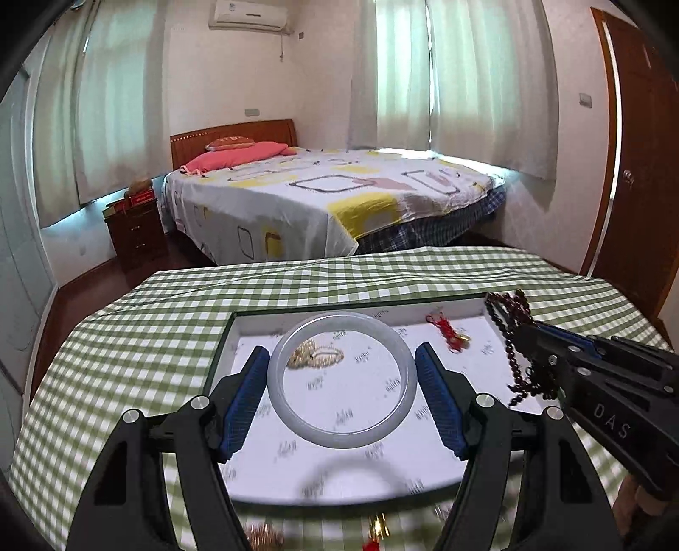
Input: Estimate the true distance between the white-lined tray at (238, 328) and the spot at (352, 251). [meters] Leave out the unit.
Output: 0.30
Input: Estimate the true distance between the bed at (322, 190) and the spot at (324, 121). [meters] Leave out the unit.
Output: 2.04
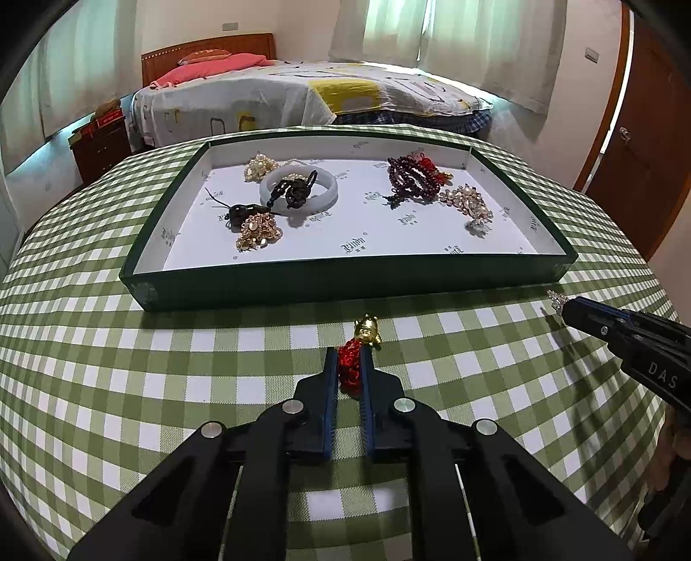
Input: Estimate the true distance between the bed at (302, 90) and the green tray at (345, 283). [meters] Leave out the unit.
Output: 0.50
Input: Estimate the true distance between the spot at (139, 388) and the spot at (372, 403). [meters] Leave out the unit.
Output: 0.13
